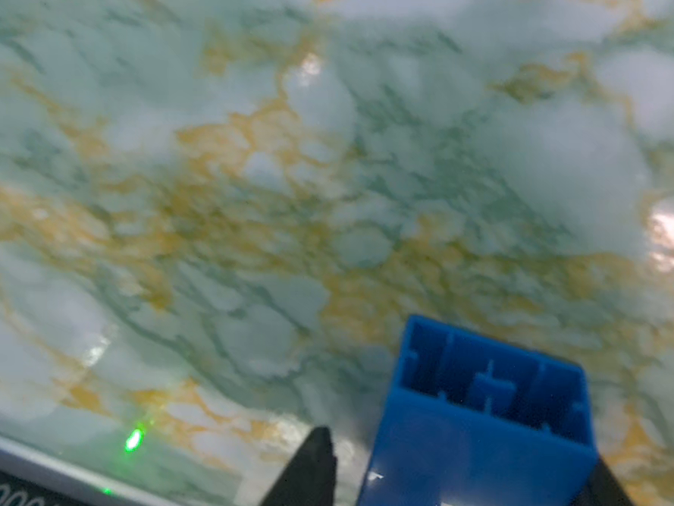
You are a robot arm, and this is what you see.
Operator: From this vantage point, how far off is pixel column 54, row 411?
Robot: approximately 13 centimeters
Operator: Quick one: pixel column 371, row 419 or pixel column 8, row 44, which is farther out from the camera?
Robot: pixel column 371, row 419
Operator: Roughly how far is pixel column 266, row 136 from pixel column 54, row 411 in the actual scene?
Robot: approximately 9 centimeters
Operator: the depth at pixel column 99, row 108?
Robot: approximately 8 centimeters
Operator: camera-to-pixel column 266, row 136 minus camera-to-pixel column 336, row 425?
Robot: approximately -3 centimeters
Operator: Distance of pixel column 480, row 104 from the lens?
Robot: approximately 7 centimeters
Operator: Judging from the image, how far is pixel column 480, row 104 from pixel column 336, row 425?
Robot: approximately 7 centimeters
